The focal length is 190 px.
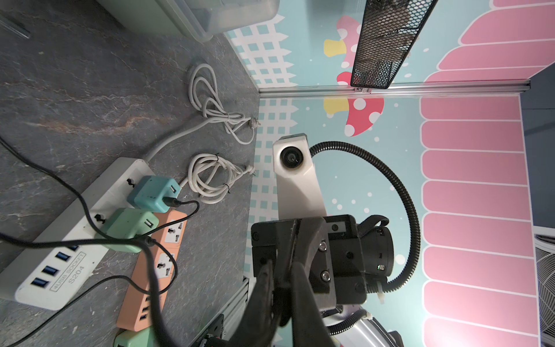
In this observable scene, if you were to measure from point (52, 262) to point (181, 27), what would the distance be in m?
0.261

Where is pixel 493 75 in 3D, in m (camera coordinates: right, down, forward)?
(0.721, -0.293, 0.653)

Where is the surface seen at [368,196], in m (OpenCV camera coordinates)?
(0.330, 0.097, 0.725)

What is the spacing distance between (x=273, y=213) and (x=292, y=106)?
0.440 metres

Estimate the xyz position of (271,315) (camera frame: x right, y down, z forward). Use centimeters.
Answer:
(-0.3, 5.4, 7.6)

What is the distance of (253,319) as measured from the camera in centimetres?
6.4

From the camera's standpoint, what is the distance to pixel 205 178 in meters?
0.455

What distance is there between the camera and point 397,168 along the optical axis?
719 millimetres

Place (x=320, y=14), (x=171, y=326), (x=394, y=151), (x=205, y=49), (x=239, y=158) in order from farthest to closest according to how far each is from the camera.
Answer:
(x=394, y=151)
(x=239, y=158)
(x=320, y=14)
(x=205, y=49)
(x=171, y=326)

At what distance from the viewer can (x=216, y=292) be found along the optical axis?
537 millimetres

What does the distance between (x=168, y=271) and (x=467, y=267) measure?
86.4 centimetres

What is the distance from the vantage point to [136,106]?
284 mm

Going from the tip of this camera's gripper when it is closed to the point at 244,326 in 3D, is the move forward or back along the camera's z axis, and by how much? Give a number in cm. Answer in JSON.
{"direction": "back", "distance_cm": 3.4}

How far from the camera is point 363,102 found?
785 mm

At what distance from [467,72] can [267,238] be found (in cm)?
87.0

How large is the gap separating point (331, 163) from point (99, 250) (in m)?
0.697

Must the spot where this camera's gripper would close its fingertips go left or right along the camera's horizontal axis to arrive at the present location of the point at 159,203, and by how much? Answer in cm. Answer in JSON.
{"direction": "left", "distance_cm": 14.9}

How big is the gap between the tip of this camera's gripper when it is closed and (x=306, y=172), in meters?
0.105

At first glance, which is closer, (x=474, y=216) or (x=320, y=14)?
(x=320, y=14)

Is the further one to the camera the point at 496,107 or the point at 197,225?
the point at 496,107

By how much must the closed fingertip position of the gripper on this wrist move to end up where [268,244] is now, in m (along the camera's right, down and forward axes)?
(-0.011, 0.018, 0.092)

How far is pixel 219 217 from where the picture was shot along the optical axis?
533mm

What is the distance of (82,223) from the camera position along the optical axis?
0.200 meters

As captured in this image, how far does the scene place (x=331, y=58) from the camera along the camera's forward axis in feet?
2.119

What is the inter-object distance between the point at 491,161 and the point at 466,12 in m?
0.470

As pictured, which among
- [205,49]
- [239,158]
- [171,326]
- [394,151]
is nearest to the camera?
[171,326]

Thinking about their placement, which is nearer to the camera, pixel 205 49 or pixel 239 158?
pixel 205 49
